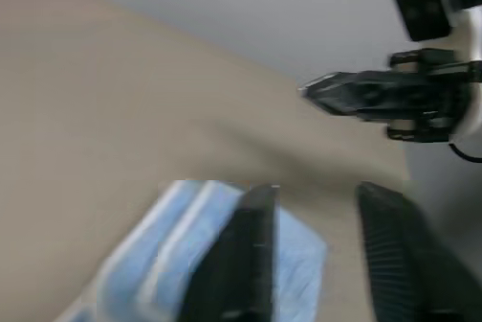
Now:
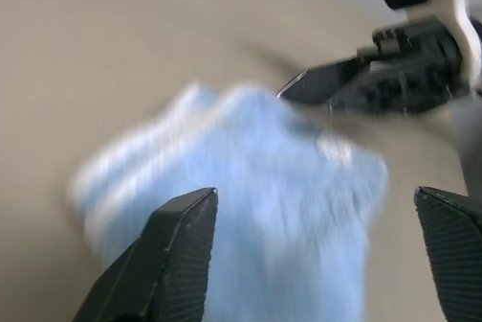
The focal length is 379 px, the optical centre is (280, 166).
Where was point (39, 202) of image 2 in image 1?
[64, 295]
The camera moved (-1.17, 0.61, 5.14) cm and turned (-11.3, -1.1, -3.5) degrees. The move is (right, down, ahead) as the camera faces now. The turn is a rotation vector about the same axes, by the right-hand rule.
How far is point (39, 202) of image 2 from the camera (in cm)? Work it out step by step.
In image 1: (64, 295)
Lens distortion: small
Corrected for the turn = (64, 295) rotated by (11.3, 1.1, 3.5) degrees = (77, 203)
Parallax in x = 77 - 39 = 38 px
Pixels from centre = 77 - 280 = -203 px
Depth = (focal length * move right - pixels from centre * move ahead) / parallax = (379 * (-1.17) - (-203) * 5.14) / 38 = (-443.43 - (-1043.42)) / 38 = 599.99 / 38 = 15.8 cm
